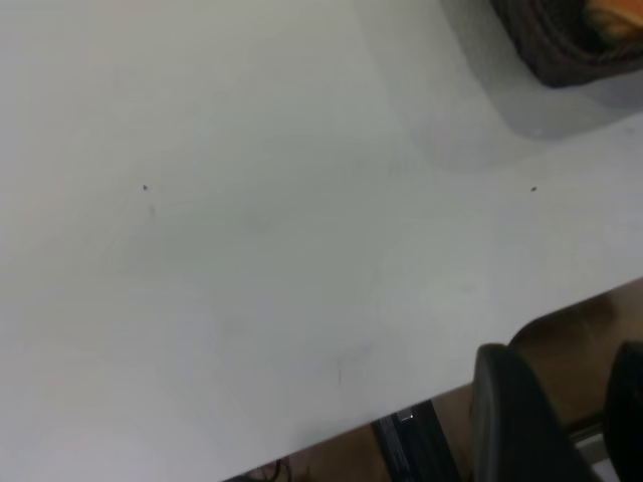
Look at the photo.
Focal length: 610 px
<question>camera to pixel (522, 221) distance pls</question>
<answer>Its depth is about 46.1 centimeters.</answer>
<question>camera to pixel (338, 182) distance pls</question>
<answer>Its depth is about 48.2 centimeters.</answer>
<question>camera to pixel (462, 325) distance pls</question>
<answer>Its depth is about 44.9 centimeters.</answer>
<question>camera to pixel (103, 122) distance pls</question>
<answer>Its depth is about 51.2 centimeters.</answer>
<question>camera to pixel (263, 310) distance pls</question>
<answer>Its depth is about 46.5 centimeters.</answer>
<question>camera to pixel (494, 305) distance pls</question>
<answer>Its depth is about 45.0 centimeters.</answer>
